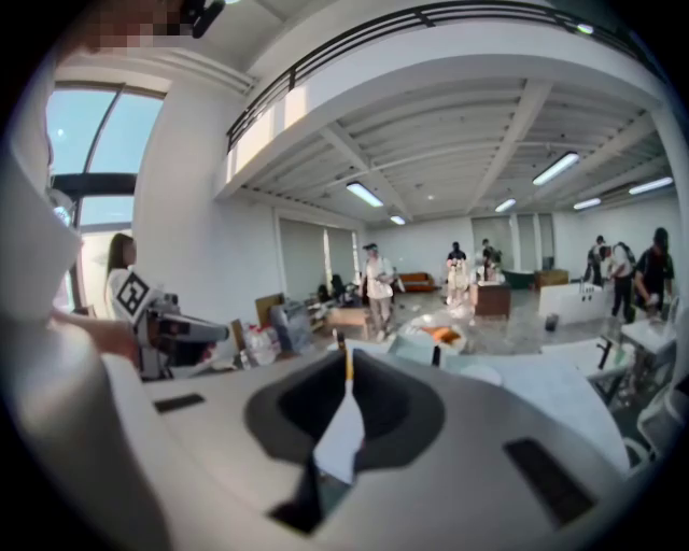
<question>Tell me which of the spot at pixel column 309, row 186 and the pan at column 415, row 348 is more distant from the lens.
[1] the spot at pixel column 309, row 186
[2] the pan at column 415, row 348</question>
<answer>[1] the spot at pixel column 309, row 186</answer>
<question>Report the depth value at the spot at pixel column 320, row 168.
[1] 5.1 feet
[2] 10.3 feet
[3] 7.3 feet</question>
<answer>[3] 7.3 feet</answer>
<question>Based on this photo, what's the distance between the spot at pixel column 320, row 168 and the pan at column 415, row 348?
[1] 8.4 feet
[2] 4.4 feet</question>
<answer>[1] 8.4 feet</answer>
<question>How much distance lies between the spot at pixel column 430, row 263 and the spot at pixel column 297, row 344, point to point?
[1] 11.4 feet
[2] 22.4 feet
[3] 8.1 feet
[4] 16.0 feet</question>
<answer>[4] 16.0 feet</answer>
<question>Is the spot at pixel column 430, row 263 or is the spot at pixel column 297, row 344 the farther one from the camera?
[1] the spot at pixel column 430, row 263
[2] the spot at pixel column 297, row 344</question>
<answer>[1] the spot at pixel column 430, row 263</answer>
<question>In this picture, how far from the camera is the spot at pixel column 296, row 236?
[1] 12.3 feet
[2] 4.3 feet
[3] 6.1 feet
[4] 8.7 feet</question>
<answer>[1] 12.3 feet</answer>
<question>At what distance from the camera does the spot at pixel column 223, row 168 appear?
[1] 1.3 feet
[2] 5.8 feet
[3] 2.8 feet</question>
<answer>[2] 5.8 feet</answer>
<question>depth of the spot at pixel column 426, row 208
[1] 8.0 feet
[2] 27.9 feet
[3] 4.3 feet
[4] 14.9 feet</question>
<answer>[4] 14.9 feet</answer>
